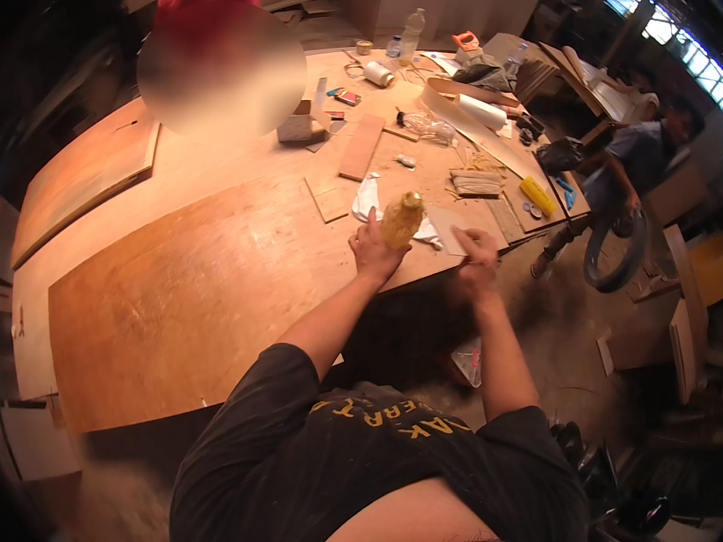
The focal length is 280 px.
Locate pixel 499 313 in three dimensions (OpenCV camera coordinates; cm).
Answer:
(24.4, 7.5, 44.8)

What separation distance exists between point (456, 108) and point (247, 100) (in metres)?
0.850

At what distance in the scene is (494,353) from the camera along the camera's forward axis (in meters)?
0.413

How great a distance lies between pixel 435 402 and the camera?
1.400m

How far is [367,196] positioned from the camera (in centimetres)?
83.6

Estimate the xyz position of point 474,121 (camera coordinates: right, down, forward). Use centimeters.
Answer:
(44.8, -61.1, 94.2)

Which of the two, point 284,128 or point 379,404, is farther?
point 284,128

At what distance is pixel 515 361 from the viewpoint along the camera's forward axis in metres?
0.396

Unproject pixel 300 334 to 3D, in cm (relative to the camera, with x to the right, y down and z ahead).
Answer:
(-8.8, 9.0, 38.7)

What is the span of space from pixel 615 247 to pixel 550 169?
1.793m

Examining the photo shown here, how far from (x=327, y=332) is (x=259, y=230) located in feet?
1.521

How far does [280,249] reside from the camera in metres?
0.747

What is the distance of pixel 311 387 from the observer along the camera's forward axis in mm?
330

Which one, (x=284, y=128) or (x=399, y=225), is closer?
(x=399, y=225)

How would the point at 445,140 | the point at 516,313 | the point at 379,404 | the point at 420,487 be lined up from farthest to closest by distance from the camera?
the point at 516,313
the point at 445,140
the point at 379,404
the point at 420,487

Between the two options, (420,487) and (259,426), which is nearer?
(420,487)

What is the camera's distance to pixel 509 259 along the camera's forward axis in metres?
1.680

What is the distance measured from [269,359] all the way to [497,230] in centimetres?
80.8

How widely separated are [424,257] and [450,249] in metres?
0.332

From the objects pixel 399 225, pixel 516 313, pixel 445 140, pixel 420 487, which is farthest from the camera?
pixel 516 313

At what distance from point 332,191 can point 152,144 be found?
0.790 metres

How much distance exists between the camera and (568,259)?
1777 mm

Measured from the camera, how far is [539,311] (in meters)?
1.665
